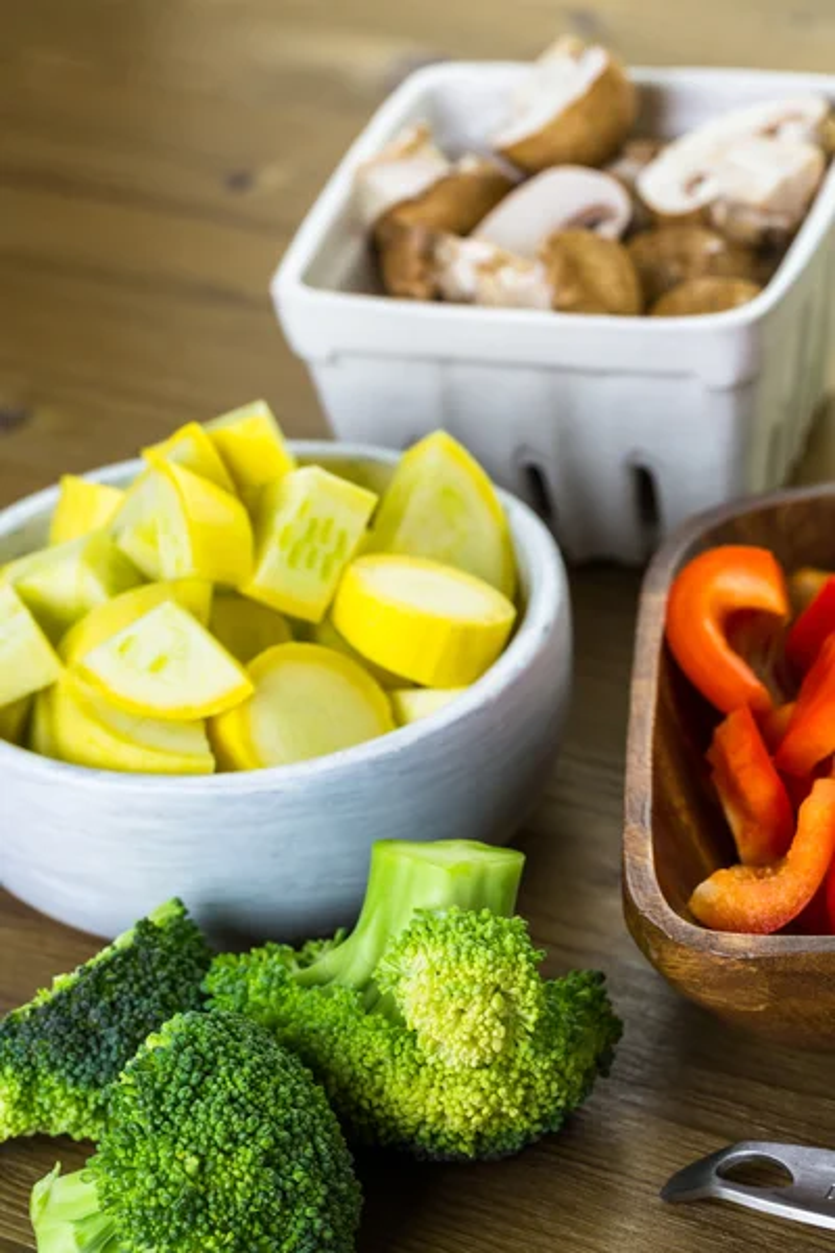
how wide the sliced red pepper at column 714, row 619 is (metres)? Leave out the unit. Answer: 0.025
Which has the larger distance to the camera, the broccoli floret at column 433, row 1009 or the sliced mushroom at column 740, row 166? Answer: sliced mushroom
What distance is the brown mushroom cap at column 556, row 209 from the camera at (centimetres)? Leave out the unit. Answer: 76.1
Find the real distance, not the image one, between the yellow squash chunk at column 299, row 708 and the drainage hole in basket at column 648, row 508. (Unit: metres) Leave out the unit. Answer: 0.164
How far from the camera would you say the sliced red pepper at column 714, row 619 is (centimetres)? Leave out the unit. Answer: 64.5
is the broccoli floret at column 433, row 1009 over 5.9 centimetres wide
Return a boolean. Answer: true
